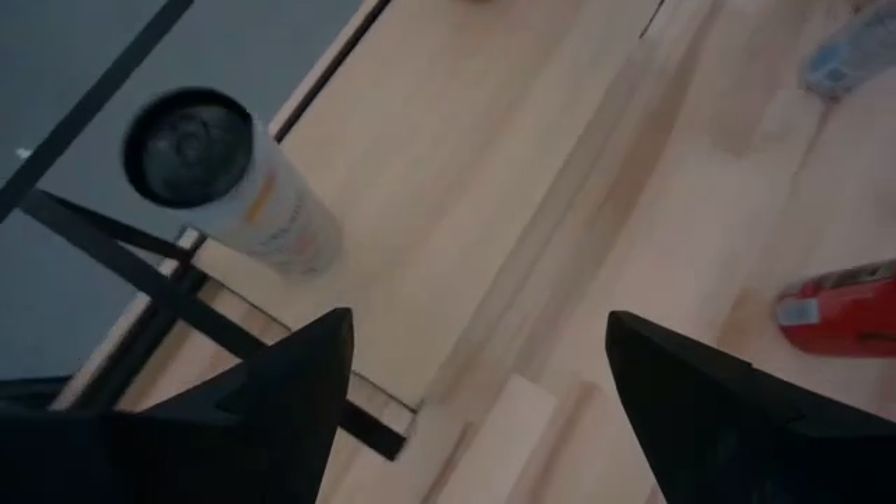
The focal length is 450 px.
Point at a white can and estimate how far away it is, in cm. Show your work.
Location: (210, 168)
Edge pixels: (209, 234), (267, 134)
Span in the image = sqrt((267 - 209)^2 + (234 - 134)^2) = 116 px
Actual span ≈ 5.1 cm
Depth = focal length * actual span / span in the image = 450 * 5.1 / 116 = 19.8 cm
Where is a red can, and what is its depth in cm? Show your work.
Location: (835, 310)
Edge pixels: (835, 272), (835, 354)
Span in the image = 354 - 272 = 82 px
Actual span ≈ 6.2 cm
Depth = focal length * actual span / span in the image = 450 * 6.2 / 82 = 34.0 cm
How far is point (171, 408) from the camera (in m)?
0.058
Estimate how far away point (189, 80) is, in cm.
132.0
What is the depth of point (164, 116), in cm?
18.7
